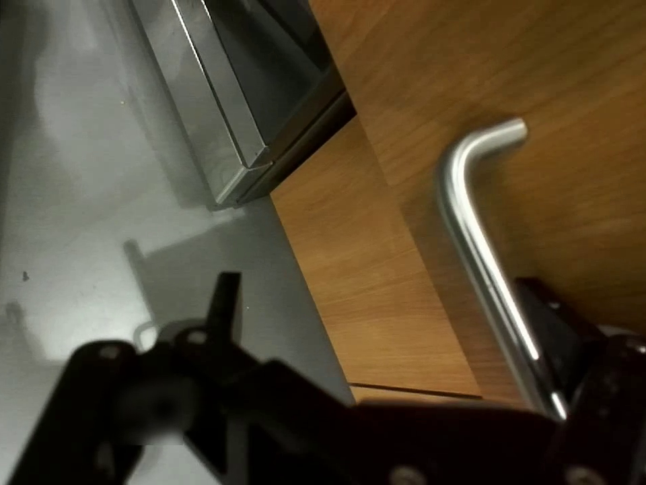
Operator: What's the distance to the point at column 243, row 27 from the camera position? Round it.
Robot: The depth is 0.58 m.
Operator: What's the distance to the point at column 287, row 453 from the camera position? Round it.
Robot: The depth is 0.08 m.
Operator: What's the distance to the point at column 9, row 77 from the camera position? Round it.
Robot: The depth is 0.83 m.
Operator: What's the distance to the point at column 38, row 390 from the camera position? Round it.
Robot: The depth is 0.77 m.
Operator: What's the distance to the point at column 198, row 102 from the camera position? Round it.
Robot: The depth is 0.77 m.
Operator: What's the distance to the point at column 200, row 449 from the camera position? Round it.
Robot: The depth is 0.11 m.
